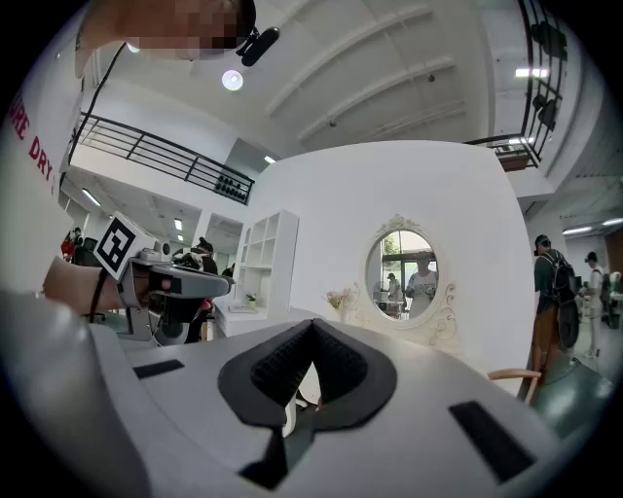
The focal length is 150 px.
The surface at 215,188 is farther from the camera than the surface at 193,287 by 3.16 meters.
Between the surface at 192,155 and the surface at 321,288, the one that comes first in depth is the surface at 321,288.
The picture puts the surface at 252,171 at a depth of 4.40 meters.
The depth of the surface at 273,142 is 4.46 meters.
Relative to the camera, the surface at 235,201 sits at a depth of 3.45 meters.
